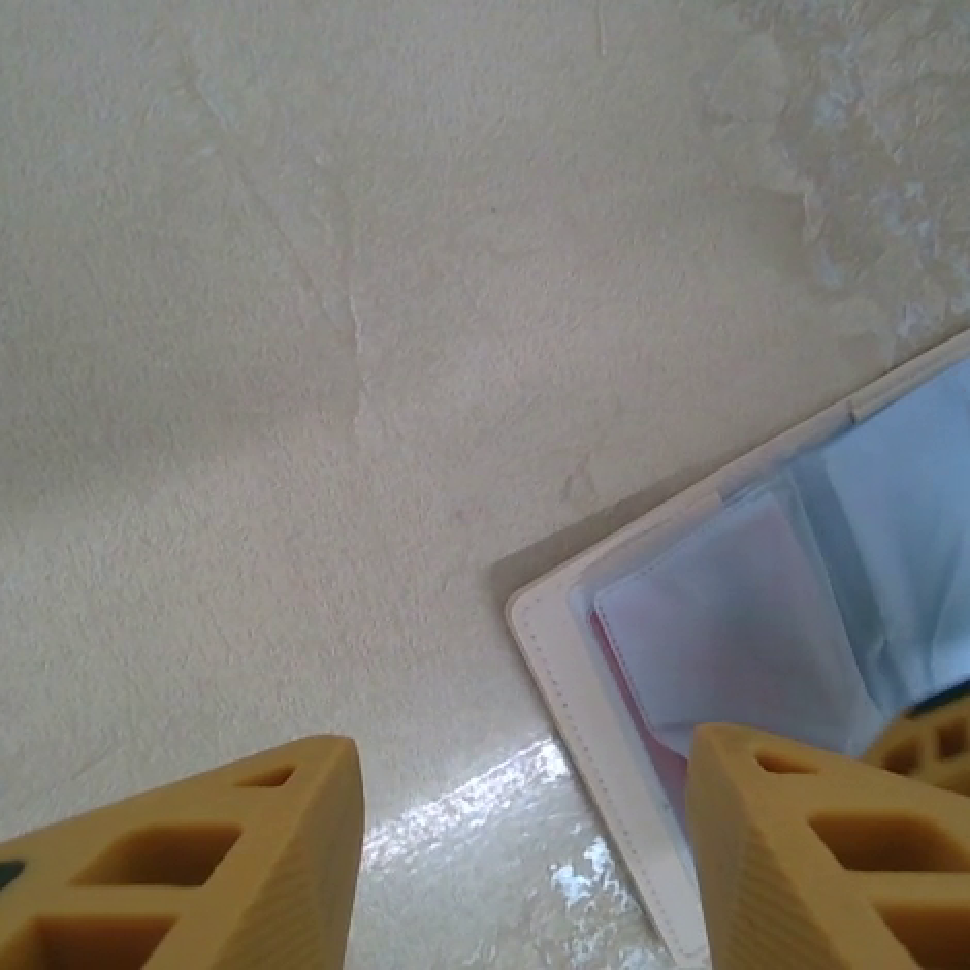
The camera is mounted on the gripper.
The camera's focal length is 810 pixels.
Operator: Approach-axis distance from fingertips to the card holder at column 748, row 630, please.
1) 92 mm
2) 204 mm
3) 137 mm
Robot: 1)
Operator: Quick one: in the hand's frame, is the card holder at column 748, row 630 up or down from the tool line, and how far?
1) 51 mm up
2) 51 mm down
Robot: 2)
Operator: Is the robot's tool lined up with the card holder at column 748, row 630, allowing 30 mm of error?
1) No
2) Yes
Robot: 1)
